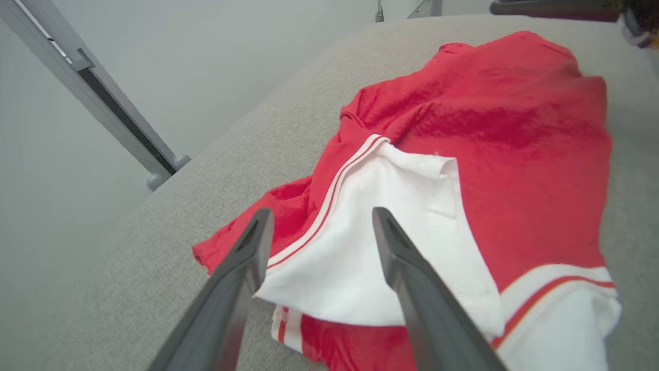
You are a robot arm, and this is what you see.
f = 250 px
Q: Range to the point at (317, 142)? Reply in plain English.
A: The distance from the camera to the point at (317, 142) is 27cm.
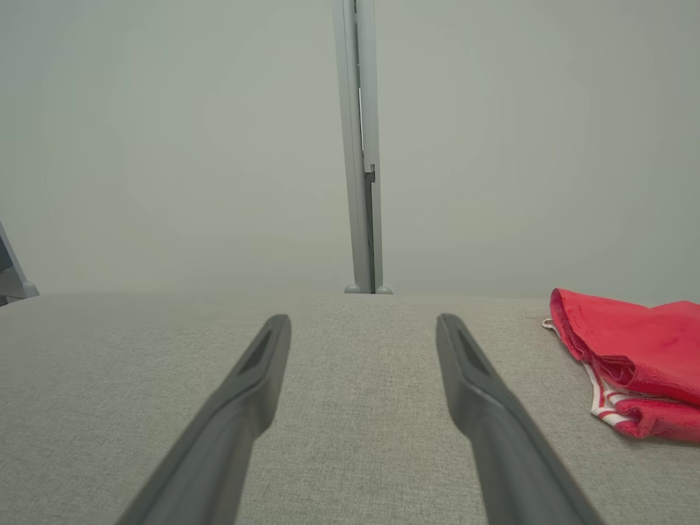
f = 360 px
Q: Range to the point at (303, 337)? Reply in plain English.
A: The distance from the camera to the point at (303, 337) is 36cm.
